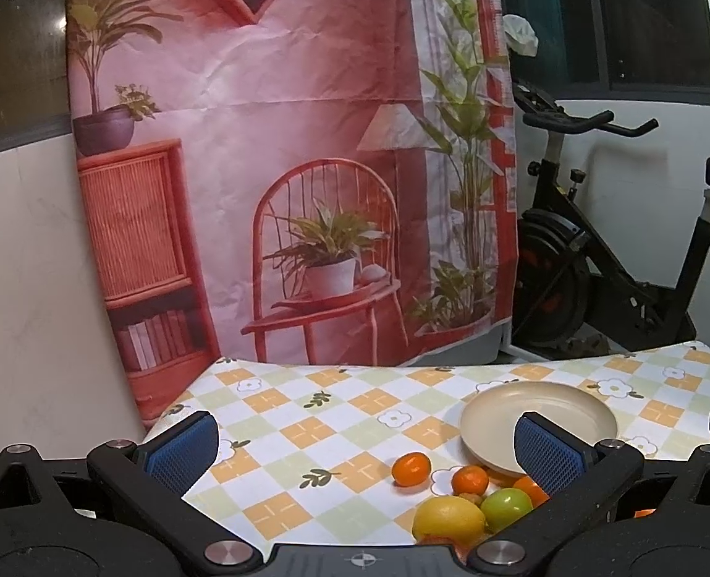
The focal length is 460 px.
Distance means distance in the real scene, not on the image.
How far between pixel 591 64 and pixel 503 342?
1.197 metres

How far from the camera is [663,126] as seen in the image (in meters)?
1.268

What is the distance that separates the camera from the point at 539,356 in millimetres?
1553

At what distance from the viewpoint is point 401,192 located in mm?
1203

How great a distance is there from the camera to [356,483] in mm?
478

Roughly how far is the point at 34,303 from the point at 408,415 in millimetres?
1001

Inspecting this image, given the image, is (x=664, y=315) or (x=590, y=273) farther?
(x=590, y=273)

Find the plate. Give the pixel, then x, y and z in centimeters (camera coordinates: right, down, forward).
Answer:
[497,420], at (17.8, 16.5, 54.5)

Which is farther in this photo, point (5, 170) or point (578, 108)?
point (578, 108)

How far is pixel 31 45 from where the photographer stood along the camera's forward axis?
90.1cm

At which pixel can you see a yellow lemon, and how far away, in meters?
[448,517], 0.354 meters

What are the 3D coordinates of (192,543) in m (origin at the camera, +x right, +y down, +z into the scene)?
(-0.026, 0.039, 0.061)

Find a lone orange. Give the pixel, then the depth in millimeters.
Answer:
(411, 468), 456 millimeters

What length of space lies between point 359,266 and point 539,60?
1.371m

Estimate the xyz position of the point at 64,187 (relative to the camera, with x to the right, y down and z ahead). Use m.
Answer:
(-0.734, -0.261, 0.985)

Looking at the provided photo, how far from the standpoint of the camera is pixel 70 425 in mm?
1095

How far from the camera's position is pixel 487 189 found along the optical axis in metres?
1.387

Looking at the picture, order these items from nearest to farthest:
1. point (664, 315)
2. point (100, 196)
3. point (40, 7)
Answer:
point (100, 196) → point (40, 7) → point (664, 315)

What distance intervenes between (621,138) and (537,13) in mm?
760

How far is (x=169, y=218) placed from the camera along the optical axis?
87.9cm
